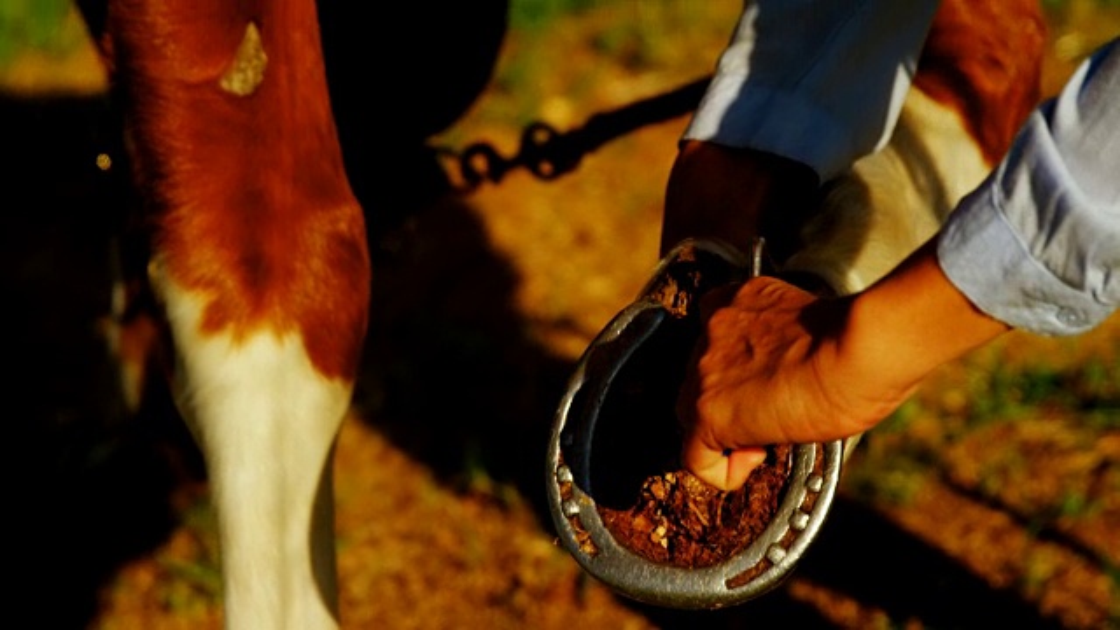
1. Find the distance between the rolled-up cuff at pixel (1010, 273) and the camera. In cm, please.
106.6 cm
